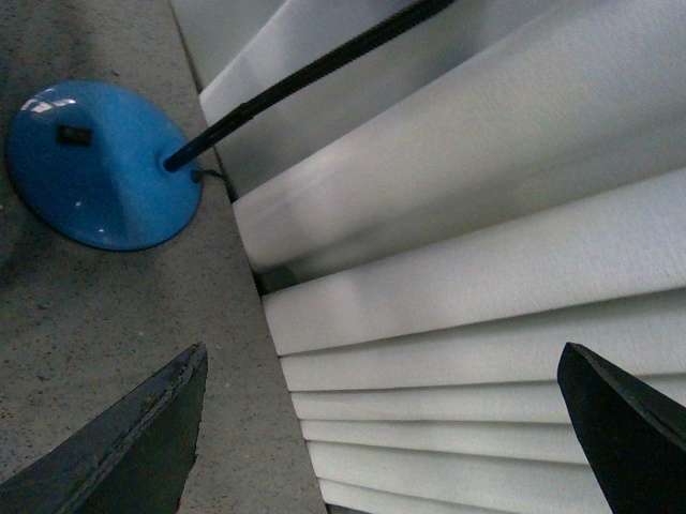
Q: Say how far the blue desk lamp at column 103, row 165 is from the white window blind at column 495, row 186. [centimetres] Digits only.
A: 27.8
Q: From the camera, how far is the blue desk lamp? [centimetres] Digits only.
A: 31.5
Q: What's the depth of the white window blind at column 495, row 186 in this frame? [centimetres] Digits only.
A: 25.7
